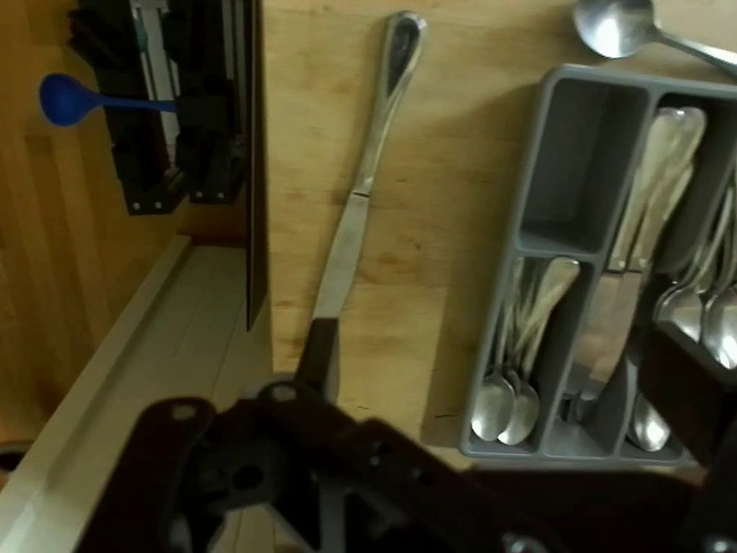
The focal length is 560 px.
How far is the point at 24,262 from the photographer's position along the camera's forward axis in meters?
1.366

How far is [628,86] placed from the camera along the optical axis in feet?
1.092

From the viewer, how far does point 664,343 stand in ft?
0.475

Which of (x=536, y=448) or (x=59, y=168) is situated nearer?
(x=536, y=448)

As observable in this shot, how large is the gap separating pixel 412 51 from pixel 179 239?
1.065 metres

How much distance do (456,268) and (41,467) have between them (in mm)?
617

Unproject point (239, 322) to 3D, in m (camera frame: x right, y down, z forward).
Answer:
(-0.243, 0.087, 1.063)

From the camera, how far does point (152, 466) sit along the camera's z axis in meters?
0.093

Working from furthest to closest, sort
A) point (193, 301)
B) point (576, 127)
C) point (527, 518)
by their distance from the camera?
point (193, 301) → point (576, 127) → point (527, 518)

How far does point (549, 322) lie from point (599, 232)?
8.5cm

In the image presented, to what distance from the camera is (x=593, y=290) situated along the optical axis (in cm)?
38.5

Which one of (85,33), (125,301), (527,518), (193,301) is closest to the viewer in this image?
(527,518)

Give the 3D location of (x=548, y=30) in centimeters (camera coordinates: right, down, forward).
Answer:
(11.3, -15.5, 35.2)

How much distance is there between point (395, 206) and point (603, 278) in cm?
15.5

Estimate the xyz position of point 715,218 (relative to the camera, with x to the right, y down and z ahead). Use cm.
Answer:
(24.6, -4.1, 39.4)

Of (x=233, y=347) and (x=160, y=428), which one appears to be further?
(x=233, y=347)

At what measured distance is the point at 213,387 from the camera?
0.907 meters

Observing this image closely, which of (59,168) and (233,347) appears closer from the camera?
(233,347)

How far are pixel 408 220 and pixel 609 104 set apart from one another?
0.506 feet

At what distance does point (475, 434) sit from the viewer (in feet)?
1.514

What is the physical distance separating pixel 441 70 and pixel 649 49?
13.5 cm

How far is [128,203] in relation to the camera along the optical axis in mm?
1026

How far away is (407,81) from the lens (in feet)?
1.185
